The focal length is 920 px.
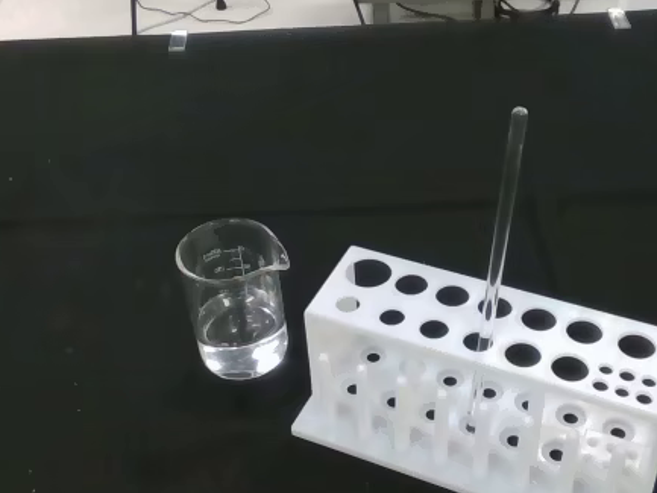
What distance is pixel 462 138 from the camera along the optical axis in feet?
2.89

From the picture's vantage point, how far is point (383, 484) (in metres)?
0.59

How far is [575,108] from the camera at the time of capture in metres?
0.91

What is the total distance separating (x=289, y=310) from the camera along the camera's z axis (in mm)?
718

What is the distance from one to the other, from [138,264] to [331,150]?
219 mm

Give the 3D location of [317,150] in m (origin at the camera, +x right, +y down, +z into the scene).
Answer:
(-0.010, -0.091, 0.880)

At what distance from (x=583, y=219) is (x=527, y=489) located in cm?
28.6

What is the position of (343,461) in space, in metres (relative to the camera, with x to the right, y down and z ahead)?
(0.010, 0.141, 0.605)

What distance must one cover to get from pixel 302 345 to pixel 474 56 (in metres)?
0.45

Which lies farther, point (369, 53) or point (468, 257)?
point (369, 53)

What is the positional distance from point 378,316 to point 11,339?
300 millimetres

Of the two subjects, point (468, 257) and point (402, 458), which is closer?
point (402, 458)

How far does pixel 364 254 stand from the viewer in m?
0.63

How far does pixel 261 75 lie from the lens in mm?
995

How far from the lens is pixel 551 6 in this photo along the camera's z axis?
2665mm

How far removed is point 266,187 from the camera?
841 millimetres

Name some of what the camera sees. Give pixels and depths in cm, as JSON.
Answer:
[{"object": "white test tube rack", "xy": [496, 401], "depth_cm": 55.9}]

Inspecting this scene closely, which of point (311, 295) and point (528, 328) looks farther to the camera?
point (311, 295)
